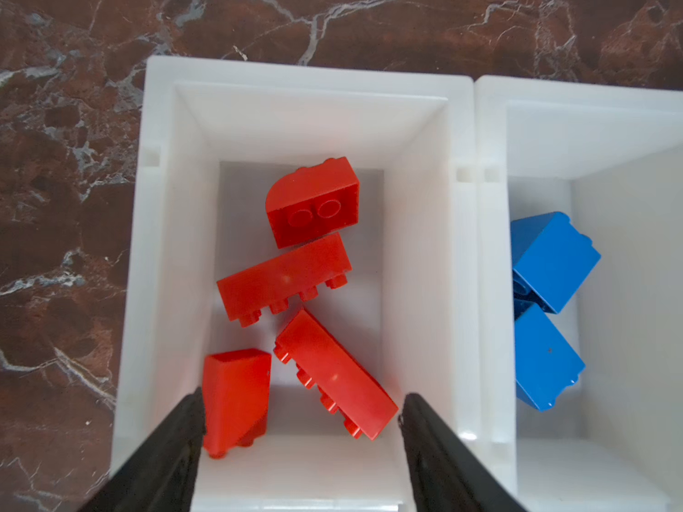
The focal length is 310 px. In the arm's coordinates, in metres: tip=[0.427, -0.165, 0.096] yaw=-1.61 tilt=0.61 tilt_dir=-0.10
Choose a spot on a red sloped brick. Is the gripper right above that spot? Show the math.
Red sloped brick: at (236, 396)
Going straight down, the gripper lands at: (294, 368)
Offset right in the image ≈ -0.028 m
Offset up in the image ≈ -0.013 m
Image right, in the arm's axes = (cos(yaw), sin(yaw)) = (cos(-1.61), sin(-1.61)) = (-0.039, -0.999)
Image up, in the arm's axes = (-sin(yaw), cos(yaw)) = (0.999, -0.039)
Move = offset right × image right + offset up × image up = -0.028 × (-0.039, -0.999) + (-0.013) × (0.999, -0.039) = (-0.012, 0.028) m
Goal = tip + move = (0.427, -0.165) + (-0.012, 0.028) = (0.415, -0.137) m
Distance to move = √((-0.012)² + 0.028²) = 0.030 m
Lined up (within 0.02 m)? 0.030 ≥ 0.02, so no
